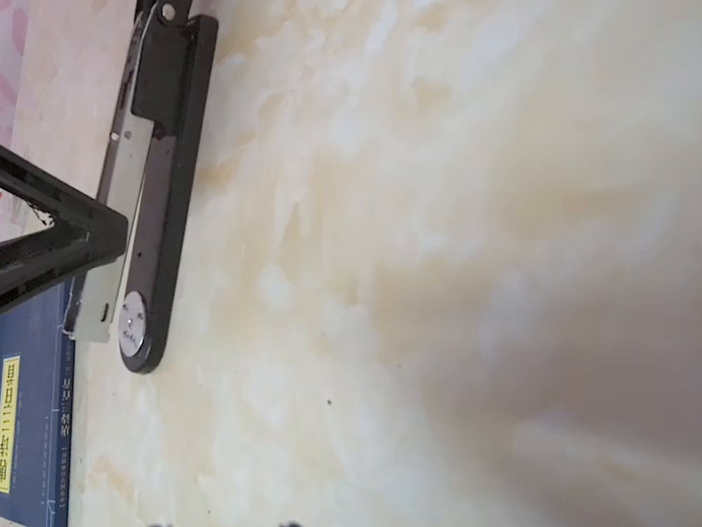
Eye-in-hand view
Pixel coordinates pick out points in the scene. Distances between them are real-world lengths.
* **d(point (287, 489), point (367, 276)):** 7 cm.
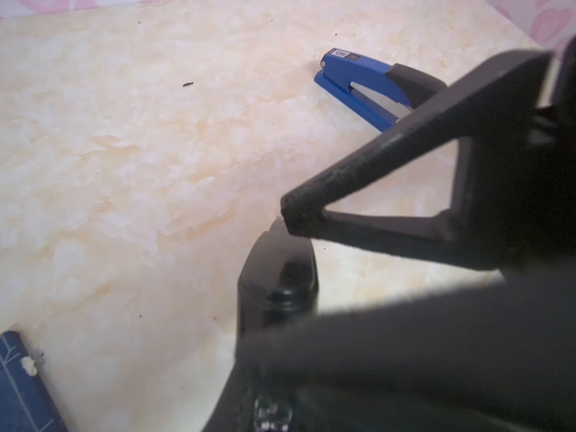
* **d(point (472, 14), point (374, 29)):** 23 cm.
